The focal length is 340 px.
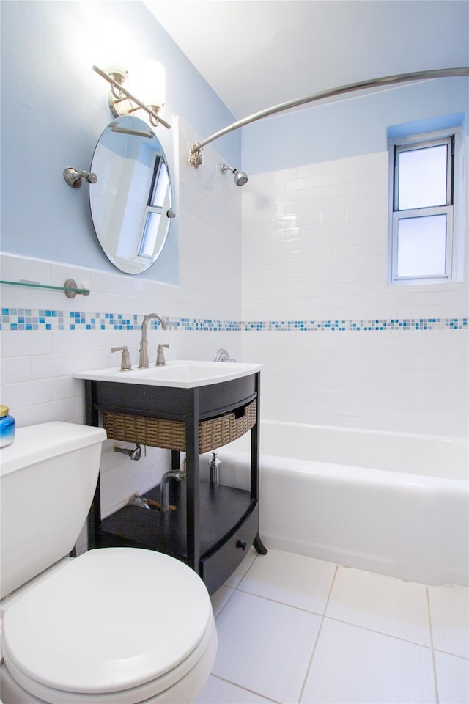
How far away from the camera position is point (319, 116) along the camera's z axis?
2.36 m

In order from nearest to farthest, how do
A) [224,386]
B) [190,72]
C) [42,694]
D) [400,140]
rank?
[42,694] < [224,386] < [190,72] < [400,140]

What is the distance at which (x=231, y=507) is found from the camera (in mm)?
1482

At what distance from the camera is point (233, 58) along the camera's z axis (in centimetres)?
194

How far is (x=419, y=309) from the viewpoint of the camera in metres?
2.18

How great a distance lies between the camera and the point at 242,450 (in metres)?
2.30

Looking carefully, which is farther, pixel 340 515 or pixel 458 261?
pixel 458 261

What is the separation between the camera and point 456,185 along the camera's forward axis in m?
2.26

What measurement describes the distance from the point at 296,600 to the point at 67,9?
2310 mm

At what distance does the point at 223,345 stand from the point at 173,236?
83cm

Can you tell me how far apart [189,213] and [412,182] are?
1597mm

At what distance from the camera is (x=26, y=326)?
3.52 ft

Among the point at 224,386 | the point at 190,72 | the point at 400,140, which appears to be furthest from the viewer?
the point at 400,140

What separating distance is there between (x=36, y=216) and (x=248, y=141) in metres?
2.00

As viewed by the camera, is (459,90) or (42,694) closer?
(42,694)

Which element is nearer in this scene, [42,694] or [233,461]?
[42,694]

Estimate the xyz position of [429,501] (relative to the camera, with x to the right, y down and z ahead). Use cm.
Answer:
(79, 61, 139)

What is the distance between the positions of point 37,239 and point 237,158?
6.32ft

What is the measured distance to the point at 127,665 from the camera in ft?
1.99

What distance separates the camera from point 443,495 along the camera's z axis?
4.50 ft

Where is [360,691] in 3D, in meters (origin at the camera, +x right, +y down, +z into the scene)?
(0.36, 0.98, 0.99)

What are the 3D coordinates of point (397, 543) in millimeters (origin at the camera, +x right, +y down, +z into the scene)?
(682, 802, 1437)

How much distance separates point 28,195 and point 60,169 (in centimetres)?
18
